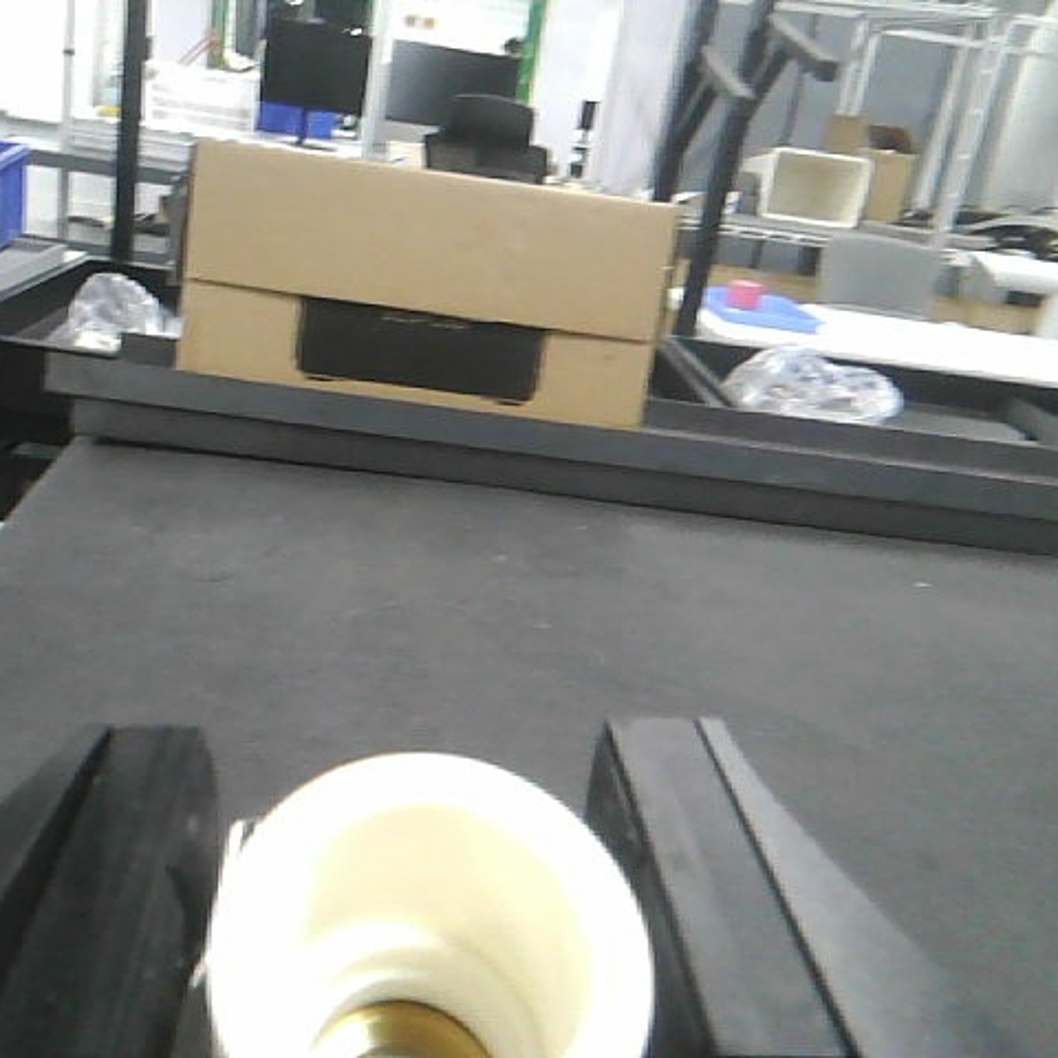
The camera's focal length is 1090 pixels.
[request] Estimate depth: the cardboard box at (338,274). In cm, please.
[reply] 100.4 centimetres
[request] For my lab report, what is the width of the cardboard box at (338,274), in cm?
[reply] 20.9 centimetres
[request] Along its longest axis, how long is the cardboard box at (338,274), in cm?
[reply] 44.4 centimetres
